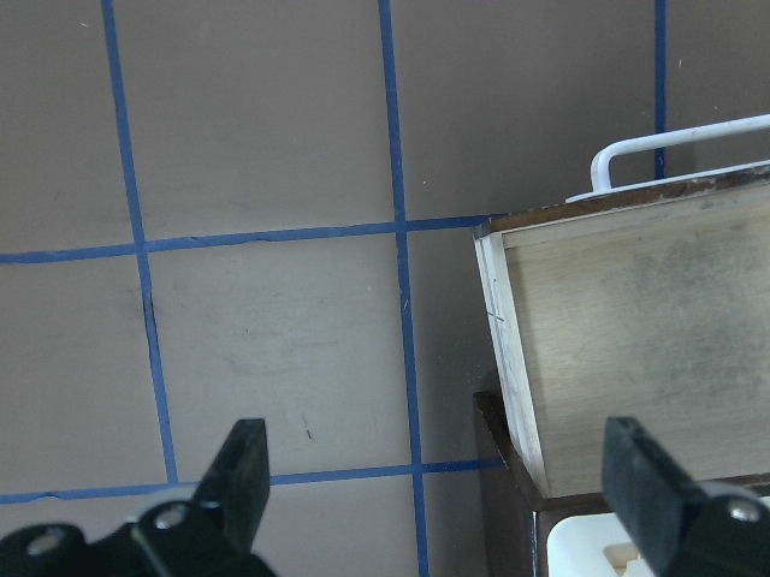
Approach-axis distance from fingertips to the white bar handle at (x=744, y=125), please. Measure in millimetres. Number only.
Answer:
242
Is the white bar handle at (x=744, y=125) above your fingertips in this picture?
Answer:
yes
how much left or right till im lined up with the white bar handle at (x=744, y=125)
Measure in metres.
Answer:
0.214 right
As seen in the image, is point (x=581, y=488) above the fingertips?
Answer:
no
